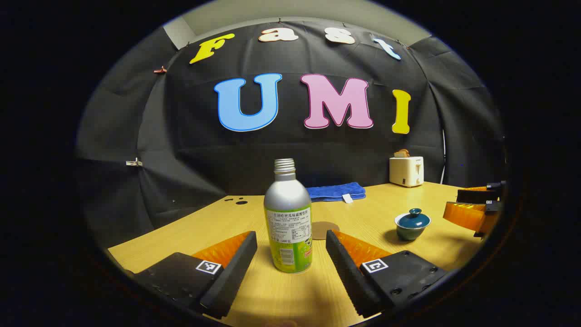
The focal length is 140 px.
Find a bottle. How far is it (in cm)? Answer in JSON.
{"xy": [289, 226], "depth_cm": 16.7}
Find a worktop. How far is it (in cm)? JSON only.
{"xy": [190, 236], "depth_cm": 28.1}
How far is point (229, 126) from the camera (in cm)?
60.2
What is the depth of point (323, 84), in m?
0.58
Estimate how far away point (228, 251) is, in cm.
10.2
